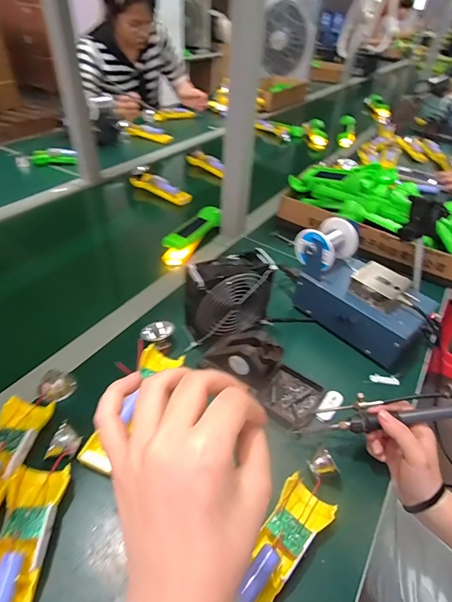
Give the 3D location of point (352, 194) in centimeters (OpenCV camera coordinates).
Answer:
(25.7, -21.6, 73.1)

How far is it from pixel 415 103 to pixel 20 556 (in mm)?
1893

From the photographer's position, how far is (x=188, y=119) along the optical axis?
1481mm

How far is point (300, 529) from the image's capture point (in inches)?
13.21

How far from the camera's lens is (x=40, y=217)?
38.80 inches

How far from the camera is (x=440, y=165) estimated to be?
3.874ft

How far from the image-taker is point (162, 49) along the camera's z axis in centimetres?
149.7

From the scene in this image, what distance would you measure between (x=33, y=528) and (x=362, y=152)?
1255 millimetres

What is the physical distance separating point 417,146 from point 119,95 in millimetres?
1037

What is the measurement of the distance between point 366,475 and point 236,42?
62.1cm

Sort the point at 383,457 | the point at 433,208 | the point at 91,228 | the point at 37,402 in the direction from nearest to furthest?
the point at 383,457 → the point at 37,402 → the point at 433,208 → the point at 91,228

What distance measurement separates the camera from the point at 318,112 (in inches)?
88.88

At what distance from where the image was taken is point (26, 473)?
36.5 cm

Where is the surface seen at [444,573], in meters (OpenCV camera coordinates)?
(0.248, 0.309, 0.409)

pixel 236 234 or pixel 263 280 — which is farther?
pixel 236 234

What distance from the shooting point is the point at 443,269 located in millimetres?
658

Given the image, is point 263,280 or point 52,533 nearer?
point 52,533

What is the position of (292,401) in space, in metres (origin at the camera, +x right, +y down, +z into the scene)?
(0.084, 0.126, 0.455)

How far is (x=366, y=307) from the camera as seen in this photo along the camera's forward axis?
1.689 ft

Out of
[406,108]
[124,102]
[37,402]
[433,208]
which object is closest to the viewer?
[37,402]

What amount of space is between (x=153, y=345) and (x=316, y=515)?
27.6cm

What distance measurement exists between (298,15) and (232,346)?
1964mm

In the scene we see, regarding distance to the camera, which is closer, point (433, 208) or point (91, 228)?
point (433, 208)
